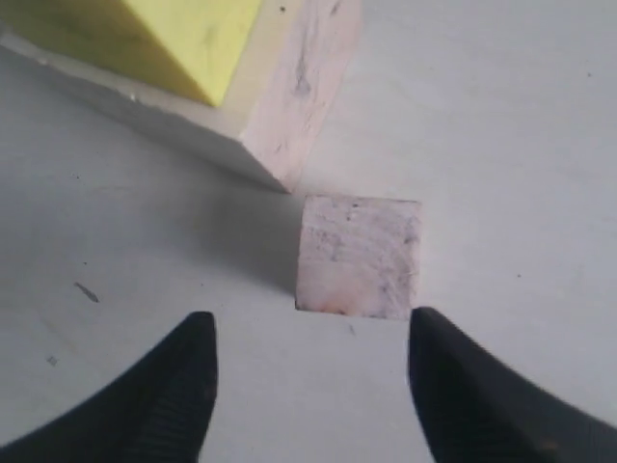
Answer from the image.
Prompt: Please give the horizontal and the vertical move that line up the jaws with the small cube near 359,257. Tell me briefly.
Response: Approximately 0.016 m right and 0.006 m up.

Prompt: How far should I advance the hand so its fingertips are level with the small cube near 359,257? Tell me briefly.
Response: Looks like 0.039 m.

